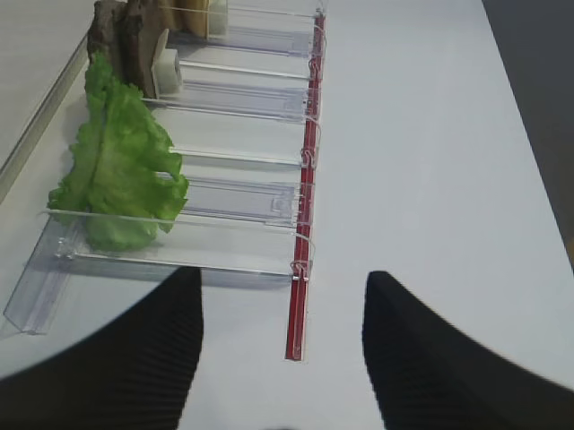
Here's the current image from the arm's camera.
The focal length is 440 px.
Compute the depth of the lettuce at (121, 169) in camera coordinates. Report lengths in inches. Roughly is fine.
12 in

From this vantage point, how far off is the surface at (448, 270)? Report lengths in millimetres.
320 mm

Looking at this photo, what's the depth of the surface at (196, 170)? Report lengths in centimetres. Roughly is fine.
36 cm

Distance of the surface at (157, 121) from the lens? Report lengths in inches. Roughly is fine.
15 in

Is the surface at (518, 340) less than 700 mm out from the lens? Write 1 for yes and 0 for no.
1

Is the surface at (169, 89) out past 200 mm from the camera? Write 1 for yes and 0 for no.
1

